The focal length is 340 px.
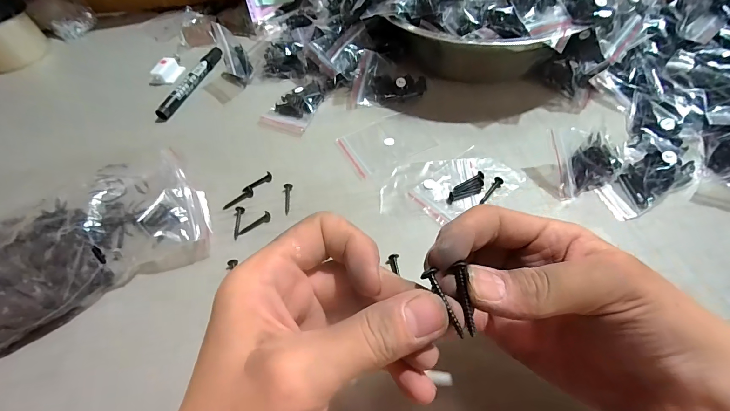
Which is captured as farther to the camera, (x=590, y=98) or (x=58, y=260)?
(x=590, y=98)

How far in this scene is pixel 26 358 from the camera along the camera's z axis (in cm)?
24.3

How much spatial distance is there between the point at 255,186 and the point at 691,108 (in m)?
0.407

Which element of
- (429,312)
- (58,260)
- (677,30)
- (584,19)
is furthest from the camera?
(677,30)

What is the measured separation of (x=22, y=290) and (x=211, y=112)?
24.1cm

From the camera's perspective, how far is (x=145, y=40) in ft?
1.674

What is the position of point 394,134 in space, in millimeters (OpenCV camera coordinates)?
(30, -72, 345)

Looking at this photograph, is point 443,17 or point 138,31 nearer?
point 443,17

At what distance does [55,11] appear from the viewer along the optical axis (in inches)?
21.00

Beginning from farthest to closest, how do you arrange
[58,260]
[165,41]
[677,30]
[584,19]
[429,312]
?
[165,41] > [677,30] > [584,19] > [58,260] > [429,312]

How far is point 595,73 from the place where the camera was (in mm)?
352

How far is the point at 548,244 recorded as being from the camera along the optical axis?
169mm

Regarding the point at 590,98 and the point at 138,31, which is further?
the point at 138,31

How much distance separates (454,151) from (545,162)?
81 millimetres

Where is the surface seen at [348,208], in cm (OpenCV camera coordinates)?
(-1.5, 0.2, 29.7)

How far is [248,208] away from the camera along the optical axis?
304 millimetres

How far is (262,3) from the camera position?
0.491 metres

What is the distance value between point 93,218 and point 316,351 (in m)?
0.229

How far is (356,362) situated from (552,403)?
147 millimetres

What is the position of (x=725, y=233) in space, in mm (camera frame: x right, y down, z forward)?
(271, 21, 254)

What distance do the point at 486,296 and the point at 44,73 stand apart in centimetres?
64.9

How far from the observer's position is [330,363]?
0.116m

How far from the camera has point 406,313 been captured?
136 millimetres
